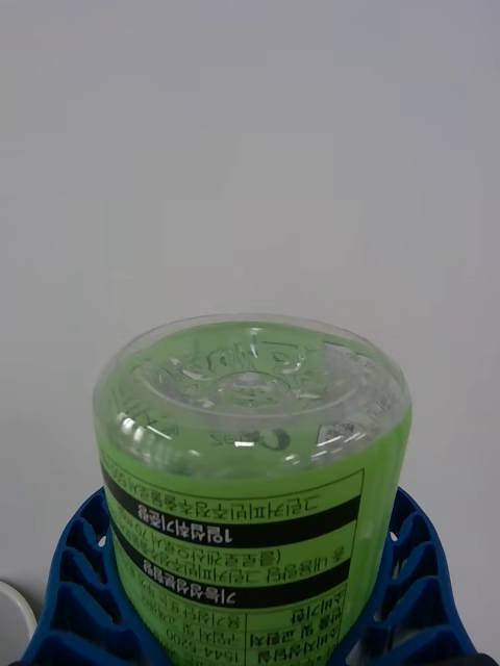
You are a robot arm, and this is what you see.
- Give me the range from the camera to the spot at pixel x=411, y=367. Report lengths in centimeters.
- Close to 24.1 cm.
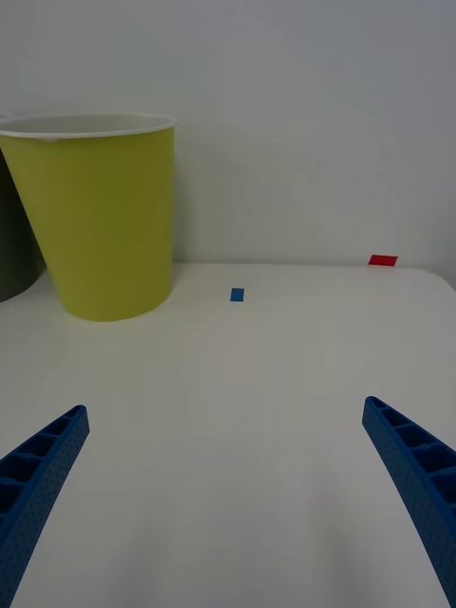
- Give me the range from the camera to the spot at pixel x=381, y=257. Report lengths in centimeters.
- Close to 62.9 cm.
